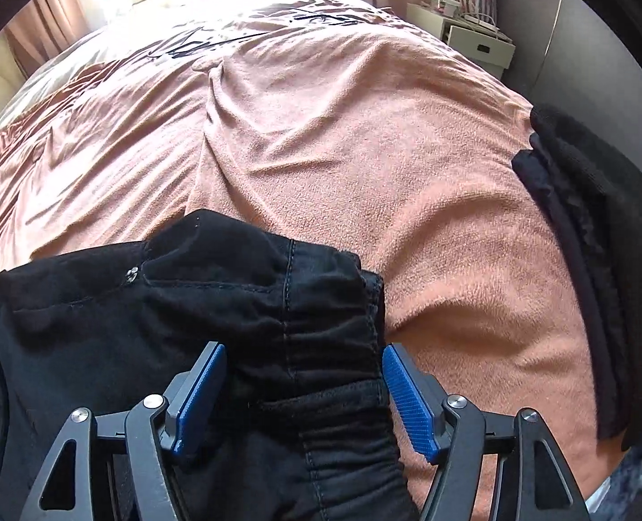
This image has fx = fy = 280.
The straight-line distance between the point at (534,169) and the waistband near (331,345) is 28.6cm.
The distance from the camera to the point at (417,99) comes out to 32.2cm.
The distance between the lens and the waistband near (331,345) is 12.7cm.
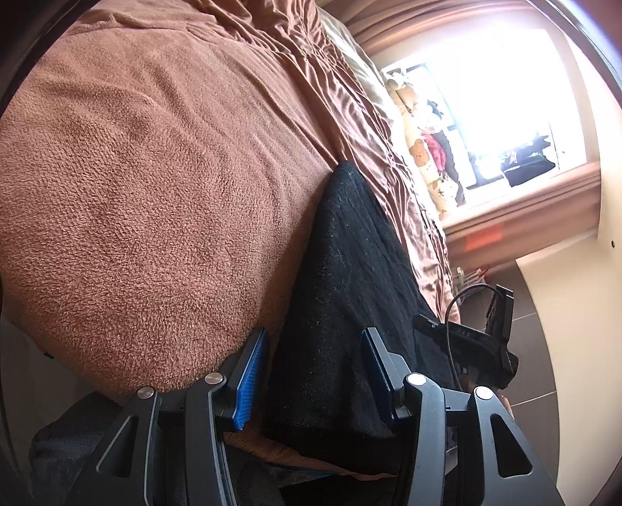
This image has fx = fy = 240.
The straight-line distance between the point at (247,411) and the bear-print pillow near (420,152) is 183.0cm.
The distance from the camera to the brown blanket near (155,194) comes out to 8.8cm.
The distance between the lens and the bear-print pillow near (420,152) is 145.4cm.
